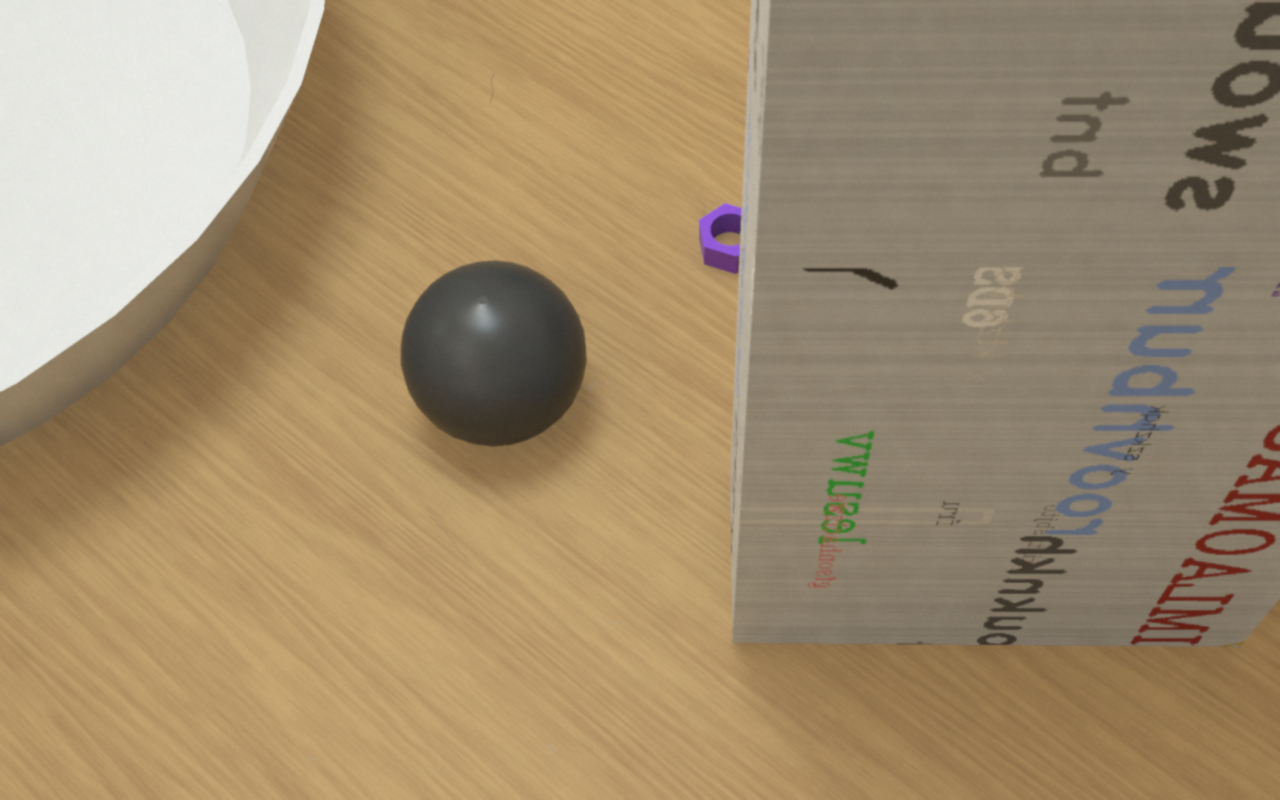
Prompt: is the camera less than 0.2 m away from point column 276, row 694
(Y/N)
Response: N

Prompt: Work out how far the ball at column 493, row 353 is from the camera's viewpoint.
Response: ~0.280 m

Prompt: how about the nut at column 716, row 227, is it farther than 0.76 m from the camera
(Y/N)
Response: N

